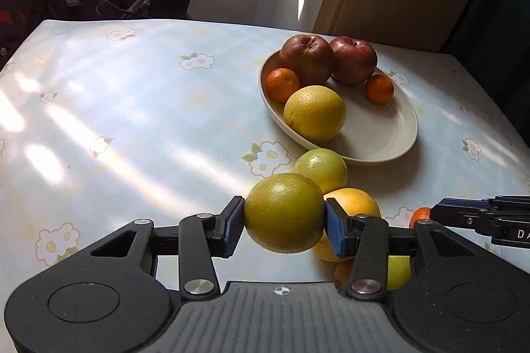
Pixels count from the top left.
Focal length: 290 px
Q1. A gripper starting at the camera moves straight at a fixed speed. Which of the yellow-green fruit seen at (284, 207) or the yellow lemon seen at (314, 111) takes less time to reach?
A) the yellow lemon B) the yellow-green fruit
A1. B)

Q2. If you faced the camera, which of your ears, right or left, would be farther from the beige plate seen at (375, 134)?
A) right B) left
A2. A)

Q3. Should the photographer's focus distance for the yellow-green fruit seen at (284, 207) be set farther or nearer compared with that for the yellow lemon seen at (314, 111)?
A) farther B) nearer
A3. B)

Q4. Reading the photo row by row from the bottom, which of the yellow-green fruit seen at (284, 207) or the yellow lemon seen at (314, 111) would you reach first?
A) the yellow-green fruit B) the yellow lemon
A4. A)

